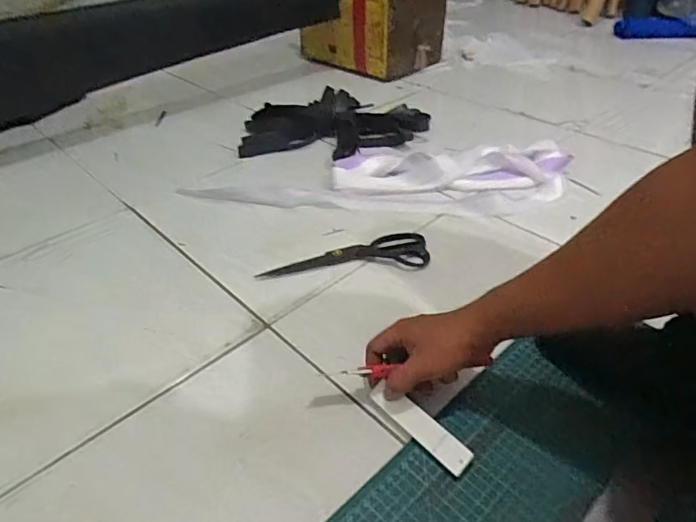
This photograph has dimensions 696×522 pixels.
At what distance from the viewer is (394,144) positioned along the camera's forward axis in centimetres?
98.5

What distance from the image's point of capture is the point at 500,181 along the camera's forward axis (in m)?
0.846

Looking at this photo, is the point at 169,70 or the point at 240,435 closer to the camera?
the point at 240,435

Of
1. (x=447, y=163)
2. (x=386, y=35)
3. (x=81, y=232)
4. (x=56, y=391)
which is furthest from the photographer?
(x=386, y=35)

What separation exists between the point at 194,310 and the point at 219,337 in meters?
0.070

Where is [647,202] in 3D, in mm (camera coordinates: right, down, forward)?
(213, -41, 348)

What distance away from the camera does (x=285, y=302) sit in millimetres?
634

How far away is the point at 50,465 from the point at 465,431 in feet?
1.304

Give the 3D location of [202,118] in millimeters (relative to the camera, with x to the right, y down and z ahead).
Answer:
(-323, -317, 1094)

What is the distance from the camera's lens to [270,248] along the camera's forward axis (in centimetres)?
72.1

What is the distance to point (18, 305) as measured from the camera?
642 millimetres

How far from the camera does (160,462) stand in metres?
0.465

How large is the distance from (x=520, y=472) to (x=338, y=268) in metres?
0.341

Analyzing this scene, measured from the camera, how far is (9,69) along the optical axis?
0.990 metres

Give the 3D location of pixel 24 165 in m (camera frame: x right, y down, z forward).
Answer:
(-0.622, -0.183, 0.944)

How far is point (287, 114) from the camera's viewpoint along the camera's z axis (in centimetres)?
101.0

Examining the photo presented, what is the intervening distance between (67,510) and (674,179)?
0.554m

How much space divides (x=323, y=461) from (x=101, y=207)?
1.965ft

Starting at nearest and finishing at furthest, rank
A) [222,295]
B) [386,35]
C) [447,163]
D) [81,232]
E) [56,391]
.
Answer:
[56,391], [222,295], [81,232], [447,163], [386,35]

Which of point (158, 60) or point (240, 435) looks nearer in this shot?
point (240, 435)

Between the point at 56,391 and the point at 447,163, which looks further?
the point at 447,163

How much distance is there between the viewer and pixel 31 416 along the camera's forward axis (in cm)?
51.2

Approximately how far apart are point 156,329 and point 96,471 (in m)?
0.191
